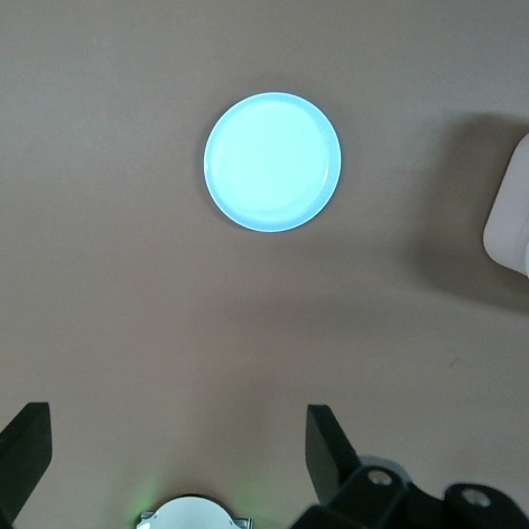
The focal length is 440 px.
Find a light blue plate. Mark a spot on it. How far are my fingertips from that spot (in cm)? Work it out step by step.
Where the fingertips would meet: pixel (178, 429), depth ≈ 16.4 cm
Light blue plate: pixel (272, 154), depth ≈ 59.8 cm
Ahead = object depth − fingertip depth = 59.8 − 16.4 = 43.4 cm
Right of the fingertips ≈ 10.3 cm
Down from the fingertips ≈ -21.5 cm
Total distance = √(ahead² + right² + down²) = √(43.4² + 10.3² + (-21.5)²) = 49.5 cm
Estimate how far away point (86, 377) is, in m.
0.683
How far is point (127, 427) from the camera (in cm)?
69.9
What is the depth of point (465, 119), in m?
0.588
